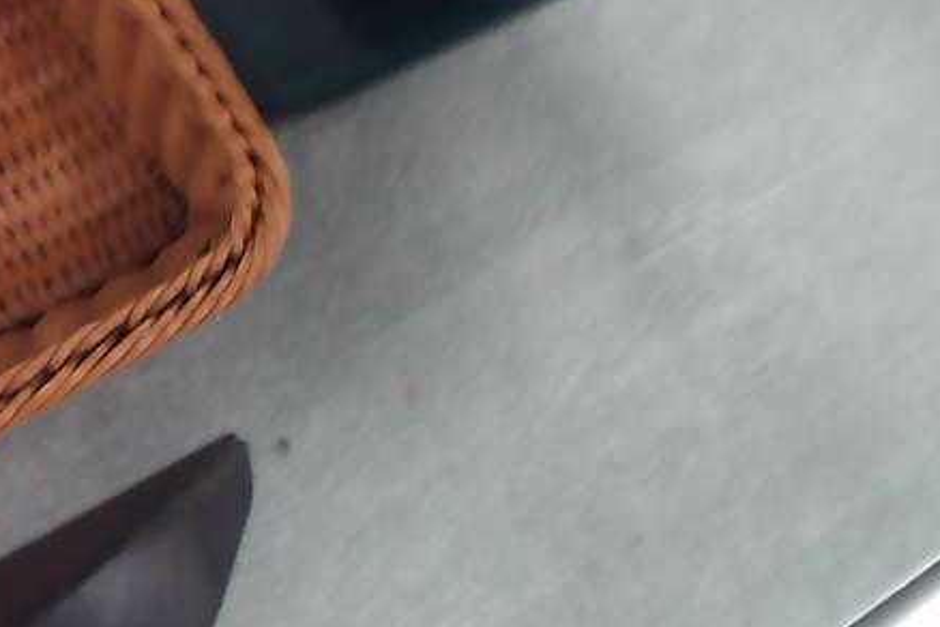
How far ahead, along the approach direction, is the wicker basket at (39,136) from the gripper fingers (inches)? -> 8.0
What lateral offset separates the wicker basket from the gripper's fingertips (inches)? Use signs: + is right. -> -7.3
